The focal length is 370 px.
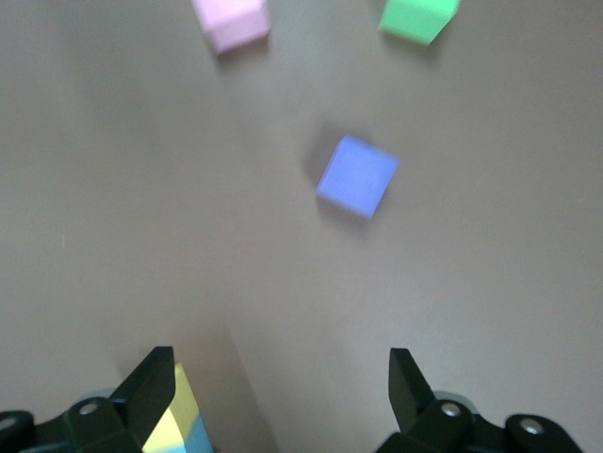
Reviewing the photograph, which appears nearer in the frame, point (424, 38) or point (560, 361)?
point (424, 38)

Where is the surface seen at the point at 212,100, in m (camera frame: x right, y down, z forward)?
(-0.103, -0.145, 0.406)

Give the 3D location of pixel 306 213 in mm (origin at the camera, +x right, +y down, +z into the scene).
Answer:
(2, -19, 421)

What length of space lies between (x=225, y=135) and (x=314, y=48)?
0.450ft

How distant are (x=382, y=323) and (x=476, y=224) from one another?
0.527ft

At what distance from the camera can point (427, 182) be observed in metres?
0.420

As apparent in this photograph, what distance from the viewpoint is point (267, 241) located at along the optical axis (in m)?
0.424

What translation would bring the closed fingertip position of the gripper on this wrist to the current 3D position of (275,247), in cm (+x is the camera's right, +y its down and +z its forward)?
(-2.3, -4.2, 26.1)

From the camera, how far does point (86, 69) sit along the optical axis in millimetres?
401

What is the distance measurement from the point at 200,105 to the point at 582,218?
0.462 m

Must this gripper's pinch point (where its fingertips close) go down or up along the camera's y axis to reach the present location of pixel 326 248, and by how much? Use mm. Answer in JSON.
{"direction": "up", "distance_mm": 41}

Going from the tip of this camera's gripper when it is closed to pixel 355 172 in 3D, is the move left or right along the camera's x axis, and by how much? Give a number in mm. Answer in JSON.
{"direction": "right", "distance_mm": 60}

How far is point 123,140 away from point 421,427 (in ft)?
1.382

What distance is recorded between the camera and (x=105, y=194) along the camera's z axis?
1.367ft

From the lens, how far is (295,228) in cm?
42.3

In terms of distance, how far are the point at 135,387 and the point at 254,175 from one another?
318 mm

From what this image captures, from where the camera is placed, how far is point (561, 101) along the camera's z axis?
0.412m

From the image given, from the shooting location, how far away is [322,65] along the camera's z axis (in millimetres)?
404

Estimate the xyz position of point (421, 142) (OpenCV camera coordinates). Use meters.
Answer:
(0.133, -0.101, 0.415)

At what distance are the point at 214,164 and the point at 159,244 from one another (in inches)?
4.45

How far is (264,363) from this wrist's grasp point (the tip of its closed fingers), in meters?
0.296

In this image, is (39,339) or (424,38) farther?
(39,339)

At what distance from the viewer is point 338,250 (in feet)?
1.399

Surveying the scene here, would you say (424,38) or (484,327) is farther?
(484,327)

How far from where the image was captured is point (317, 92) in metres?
0.407
